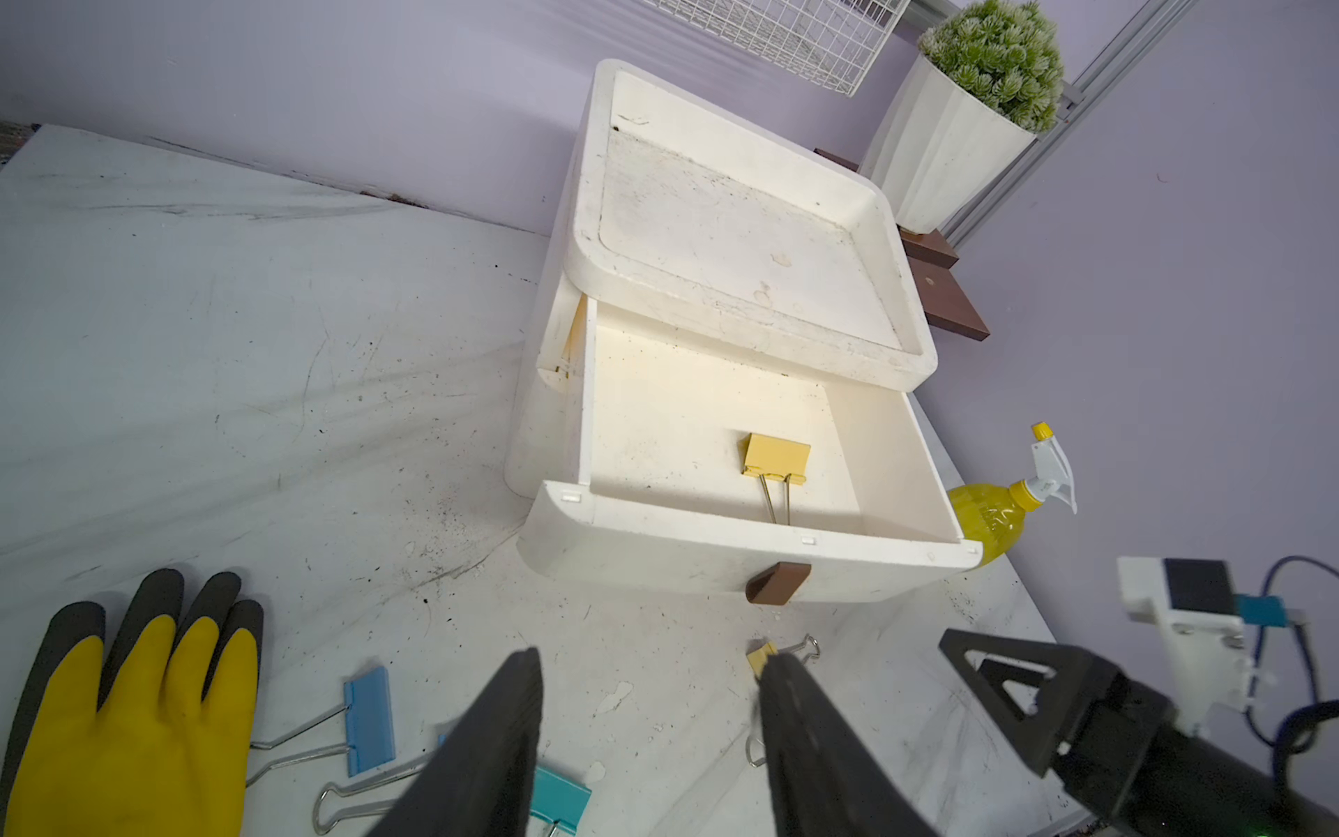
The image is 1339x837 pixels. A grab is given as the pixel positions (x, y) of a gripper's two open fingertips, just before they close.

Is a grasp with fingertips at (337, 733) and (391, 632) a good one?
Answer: No

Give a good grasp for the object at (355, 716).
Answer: [[324, 738], [411, 704]]

